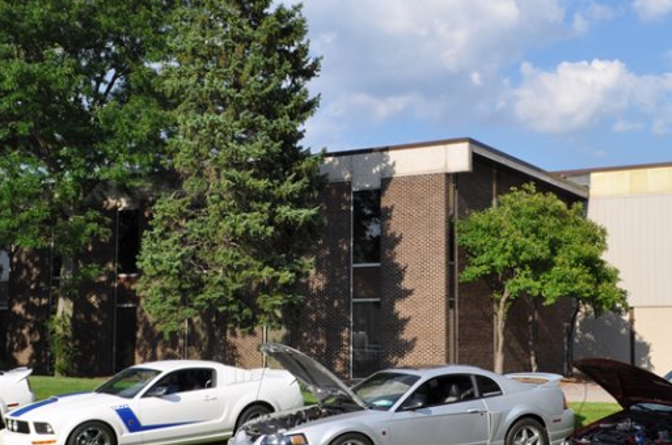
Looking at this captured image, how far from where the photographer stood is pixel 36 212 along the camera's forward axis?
29688mm

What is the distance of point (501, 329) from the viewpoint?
1228 inches

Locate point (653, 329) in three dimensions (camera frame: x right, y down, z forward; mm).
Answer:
(12593, 4241, 37539)

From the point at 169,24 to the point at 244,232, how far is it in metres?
8.43

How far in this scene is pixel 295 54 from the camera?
27.2m

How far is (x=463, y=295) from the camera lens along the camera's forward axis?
100 ft

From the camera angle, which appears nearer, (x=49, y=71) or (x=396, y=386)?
(x=396, y=386)

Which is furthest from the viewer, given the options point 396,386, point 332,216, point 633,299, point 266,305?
point 633,299

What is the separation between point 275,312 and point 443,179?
7064mm

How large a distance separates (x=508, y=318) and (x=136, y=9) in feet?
52.4

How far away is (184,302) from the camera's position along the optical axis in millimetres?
28540

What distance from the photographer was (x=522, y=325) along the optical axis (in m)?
33.4

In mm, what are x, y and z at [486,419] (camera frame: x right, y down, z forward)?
(1960, 2564, 12352)

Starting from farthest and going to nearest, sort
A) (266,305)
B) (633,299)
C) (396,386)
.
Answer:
(633,299), (266,305), (396,386)

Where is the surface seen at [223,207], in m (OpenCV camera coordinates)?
(-3.08, -0.41, 26.44)

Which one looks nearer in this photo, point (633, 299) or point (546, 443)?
point (546, 443)

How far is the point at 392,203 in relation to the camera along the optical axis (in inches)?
1209

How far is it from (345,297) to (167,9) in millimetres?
11106

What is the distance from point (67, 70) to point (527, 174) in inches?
625

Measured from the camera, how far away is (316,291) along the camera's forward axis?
31639mm

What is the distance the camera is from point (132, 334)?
36.3 m

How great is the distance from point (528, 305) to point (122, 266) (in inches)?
601

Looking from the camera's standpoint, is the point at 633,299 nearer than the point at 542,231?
No
